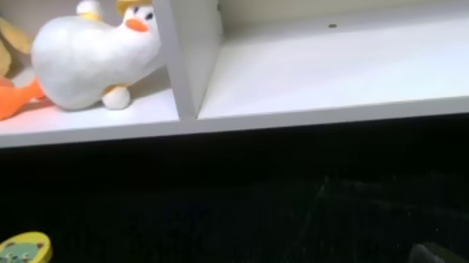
Annotating this image, I draw a line starting at the white goose plush and ending at the gripper. Does it head right or left?
right
Suppose the gripper grabbed at its current spot and missed the white goose plush; from the camera's view, was the white goose plush to the right or left of the miss?
left
